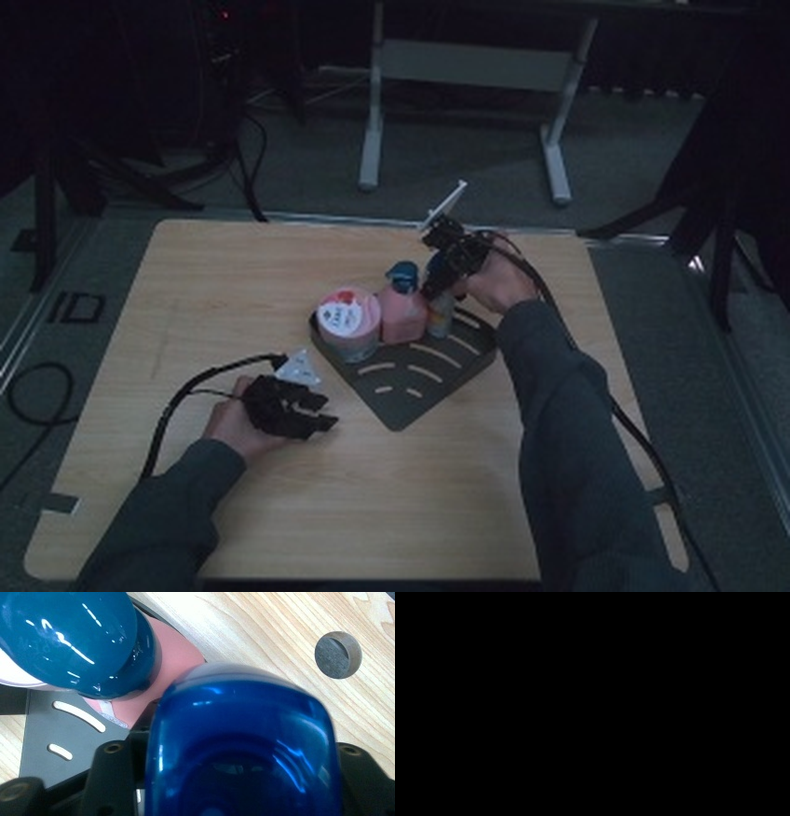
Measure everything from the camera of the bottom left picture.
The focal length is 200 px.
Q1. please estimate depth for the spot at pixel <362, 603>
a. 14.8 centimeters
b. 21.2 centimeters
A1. b

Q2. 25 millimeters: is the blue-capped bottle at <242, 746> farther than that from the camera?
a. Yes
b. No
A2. a

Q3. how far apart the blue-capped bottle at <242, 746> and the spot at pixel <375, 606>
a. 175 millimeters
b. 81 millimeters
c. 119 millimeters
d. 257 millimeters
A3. d

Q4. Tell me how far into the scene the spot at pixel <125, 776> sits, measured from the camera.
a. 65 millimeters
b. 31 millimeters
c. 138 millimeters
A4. a

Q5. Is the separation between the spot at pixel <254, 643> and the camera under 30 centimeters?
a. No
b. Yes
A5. b

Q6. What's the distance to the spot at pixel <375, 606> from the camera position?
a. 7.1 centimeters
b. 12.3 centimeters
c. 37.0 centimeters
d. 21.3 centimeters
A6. d

